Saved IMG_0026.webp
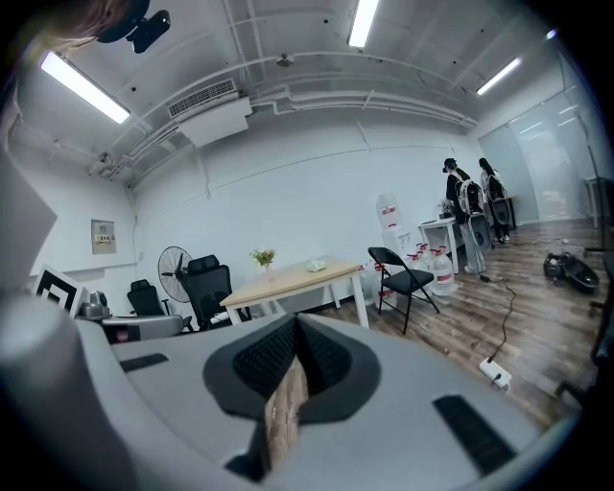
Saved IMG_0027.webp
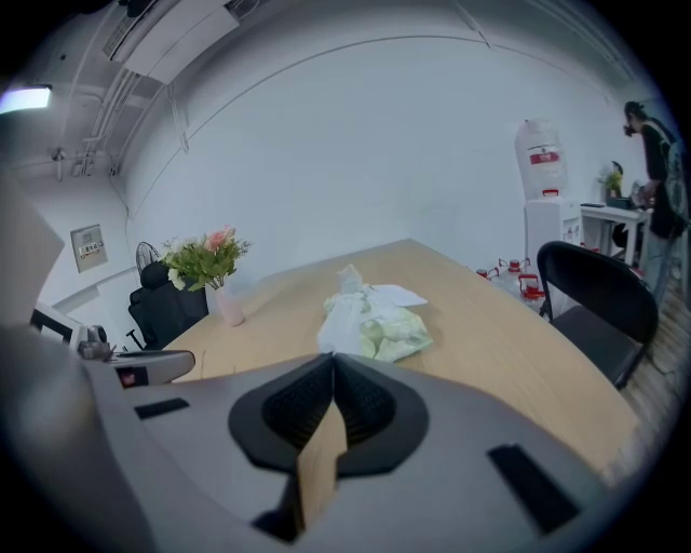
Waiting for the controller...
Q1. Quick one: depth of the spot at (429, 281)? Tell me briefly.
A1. 35 cm from the camera.

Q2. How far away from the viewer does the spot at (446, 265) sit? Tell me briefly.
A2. That's 40 cm.

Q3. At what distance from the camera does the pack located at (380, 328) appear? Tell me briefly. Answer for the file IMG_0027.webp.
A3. I'd say 18 cm.

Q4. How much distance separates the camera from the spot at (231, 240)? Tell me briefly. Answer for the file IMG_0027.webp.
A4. Estimated at 40 cm.

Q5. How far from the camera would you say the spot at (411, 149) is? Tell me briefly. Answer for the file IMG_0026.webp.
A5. Its depth is about 191 cm.

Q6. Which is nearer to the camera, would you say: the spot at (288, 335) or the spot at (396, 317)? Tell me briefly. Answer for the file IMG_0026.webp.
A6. The nearer one is the spot at (288, 335).

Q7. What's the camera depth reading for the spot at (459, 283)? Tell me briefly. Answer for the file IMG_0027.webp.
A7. Maybe 30 cm.

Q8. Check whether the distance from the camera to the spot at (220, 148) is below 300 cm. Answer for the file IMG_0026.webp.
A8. yes

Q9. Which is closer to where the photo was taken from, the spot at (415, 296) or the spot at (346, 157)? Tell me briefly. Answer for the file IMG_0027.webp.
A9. The spot at (415, 296) is the nearer one.

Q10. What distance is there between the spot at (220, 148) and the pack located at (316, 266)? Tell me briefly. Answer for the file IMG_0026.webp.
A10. Close to 232 cm.

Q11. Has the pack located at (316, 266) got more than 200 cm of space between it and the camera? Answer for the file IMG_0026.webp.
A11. no

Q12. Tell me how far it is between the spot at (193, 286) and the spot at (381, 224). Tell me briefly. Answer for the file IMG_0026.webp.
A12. roughly 244 cm

